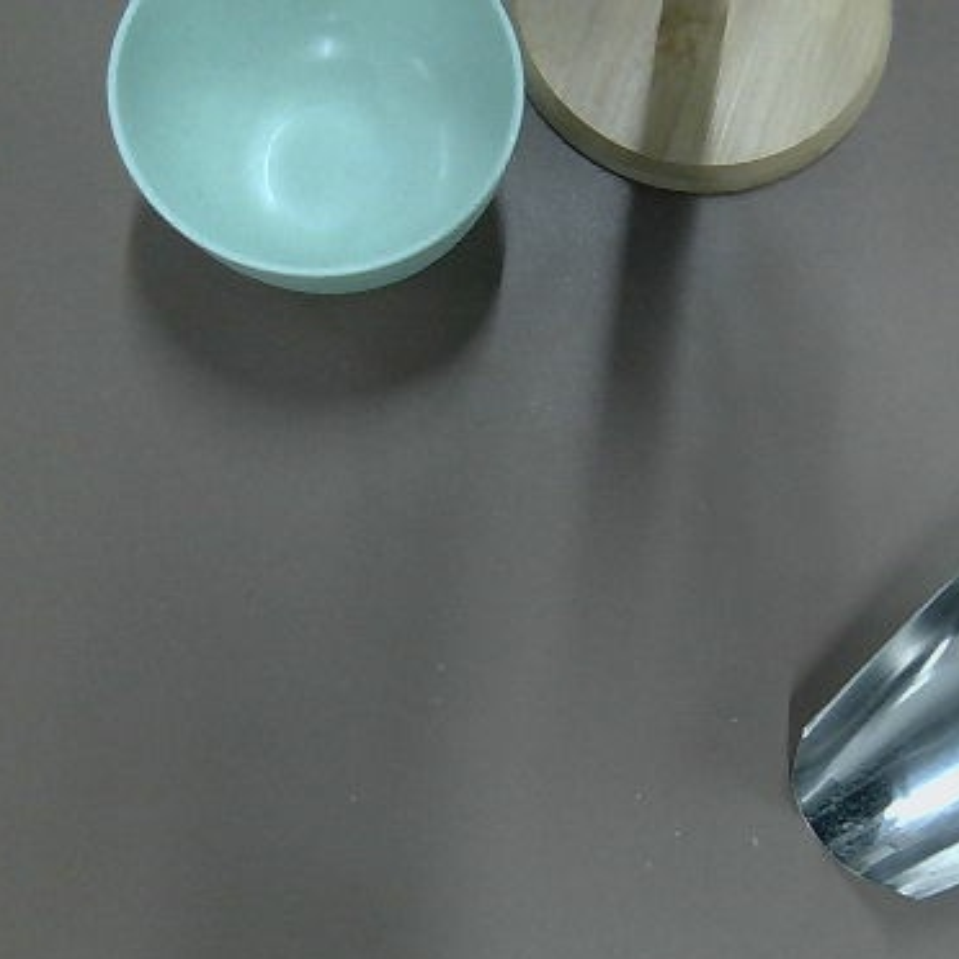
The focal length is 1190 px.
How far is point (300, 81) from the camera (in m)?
0.431
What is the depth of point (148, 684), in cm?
41.2
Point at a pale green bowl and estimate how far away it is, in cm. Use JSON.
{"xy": [320, 140], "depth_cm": 43.3}
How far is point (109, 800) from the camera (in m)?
0.406
